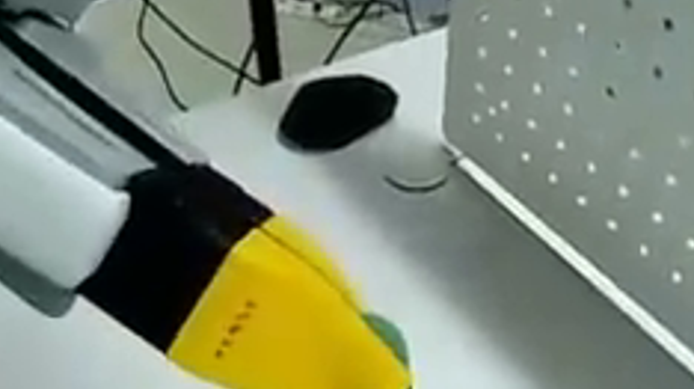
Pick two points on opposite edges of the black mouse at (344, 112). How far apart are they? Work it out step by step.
True size ≈ 8.7 cm
Edges: (286, 112), (392, 112)
Apparent size = 392 - 286 = 106 px
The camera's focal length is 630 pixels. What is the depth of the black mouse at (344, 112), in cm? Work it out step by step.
Depth = focal length × true size / apparent size = 630 × 8.7 / 106 = 51.7 cm
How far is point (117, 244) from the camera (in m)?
0.101
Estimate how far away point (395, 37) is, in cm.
223.4
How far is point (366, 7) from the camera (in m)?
2.438
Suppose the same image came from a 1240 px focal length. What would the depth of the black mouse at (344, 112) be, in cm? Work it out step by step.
Depth = focal length × true size / apparent size = 1240 × 8.7 / 106 = 101.8 cm
